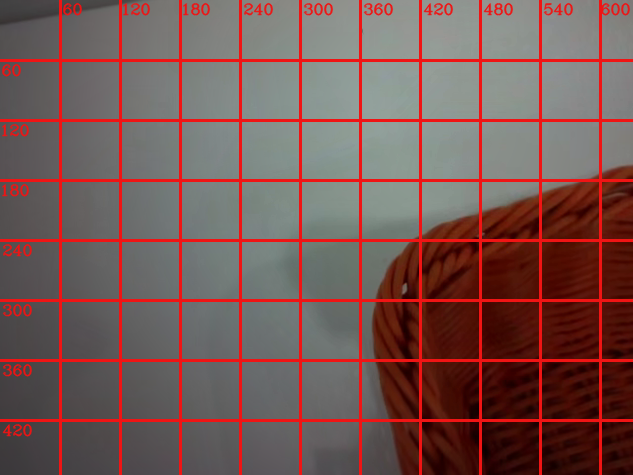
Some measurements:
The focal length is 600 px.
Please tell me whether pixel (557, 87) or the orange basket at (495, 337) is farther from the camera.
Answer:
The farther one is pixel (557, 87).
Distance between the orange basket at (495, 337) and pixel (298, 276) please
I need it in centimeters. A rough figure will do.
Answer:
Straight line: 8 centimetres.
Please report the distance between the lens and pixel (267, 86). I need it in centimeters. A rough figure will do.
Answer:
It's 30 centimetres away.
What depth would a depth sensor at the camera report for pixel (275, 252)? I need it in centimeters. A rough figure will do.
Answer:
I'd say 27 centimetres.
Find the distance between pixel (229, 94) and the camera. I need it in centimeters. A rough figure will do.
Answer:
Pixel (229, 94) sits about 30 centimetres away.
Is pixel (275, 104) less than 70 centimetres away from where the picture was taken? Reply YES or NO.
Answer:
YES.
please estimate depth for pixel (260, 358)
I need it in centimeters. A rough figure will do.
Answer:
Roughly 25 centimetres.
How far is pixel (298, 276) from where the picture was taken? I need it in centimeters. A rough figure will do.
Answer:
The camera is 26 centimetres from pixel (298, 276).
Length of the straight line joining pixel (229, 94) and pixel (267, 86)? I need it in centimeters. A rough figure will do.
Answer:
I'd say 2 centimetres.
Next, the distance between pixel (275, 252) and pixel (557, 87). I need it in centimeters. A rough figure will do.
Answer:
Somewhere around 15 centimetres.
